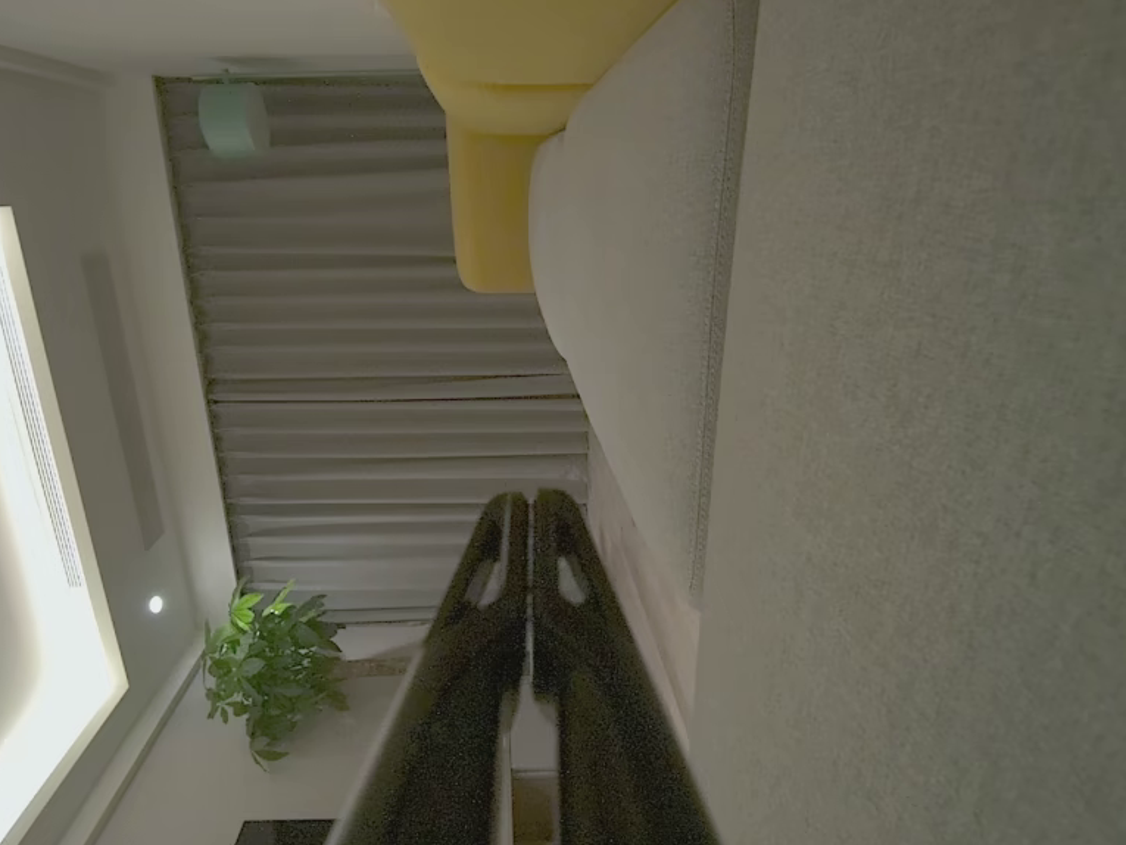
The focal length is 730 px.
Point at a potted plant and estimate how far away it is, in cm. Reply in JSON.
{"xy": [271, 670], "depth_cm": 343.3}
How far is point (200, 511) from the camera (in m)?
4.030
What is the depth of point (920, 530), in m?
0.198
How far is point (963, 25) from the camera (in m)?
0.176
